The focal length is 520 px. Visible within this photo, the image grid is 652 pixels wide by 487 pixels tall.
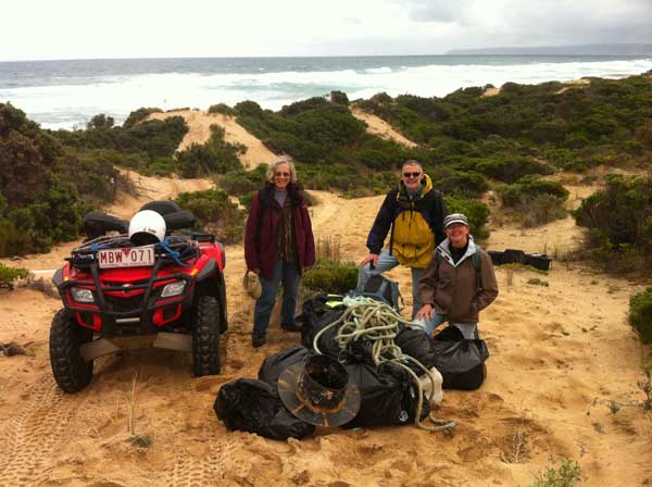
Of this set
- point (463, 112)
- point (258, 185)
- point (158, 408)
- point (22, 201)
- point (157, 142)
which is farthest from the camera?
point (463, 112)

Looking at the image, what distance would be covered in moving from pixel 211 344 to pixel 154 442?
921mm

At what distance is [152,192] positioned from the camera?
1399 centimetres

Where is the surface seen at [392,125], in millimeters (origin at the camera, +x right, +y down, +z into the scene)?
(3674, -6482, 28531)

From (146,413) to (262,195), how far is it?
186cm

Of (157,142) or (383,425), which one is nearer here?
(383,425)

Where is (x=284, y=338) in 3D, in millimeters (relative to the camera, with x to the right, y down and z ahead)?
(-381, 867, 4730)

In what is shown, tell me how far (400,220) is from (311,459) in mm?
2266

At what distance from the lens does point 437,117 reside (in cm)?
3148

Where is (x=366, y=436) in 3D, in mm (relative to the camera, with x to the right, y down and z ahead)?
(234, 1108, 2980)

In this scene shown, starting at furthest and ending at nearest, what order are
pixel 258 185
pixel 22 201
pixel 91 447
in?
1. pixel 258 185
2. pixel 22 201
3. pixel 91 447

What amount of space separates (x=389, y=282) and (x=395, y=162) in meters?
17.6

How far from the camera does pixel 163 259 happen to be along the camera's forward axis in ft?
11.6

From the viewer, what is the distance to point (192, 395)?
354cm

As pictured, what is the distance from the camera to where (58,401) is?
11.6 feet

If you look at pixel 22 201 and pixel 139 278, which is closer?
pixel 139 278

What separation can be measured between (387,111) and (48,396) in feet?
93.1

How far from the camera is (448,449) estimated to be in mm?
2912

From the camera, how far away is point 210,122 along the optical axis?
2562cm

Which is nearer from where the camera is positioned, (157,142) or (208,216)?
(208,216)

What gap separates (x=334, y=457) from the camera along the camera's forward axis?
2707mm

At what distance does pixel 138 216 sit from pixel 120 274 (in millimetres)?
484

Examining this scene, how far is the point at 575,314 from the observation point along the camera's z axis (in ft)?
17.2
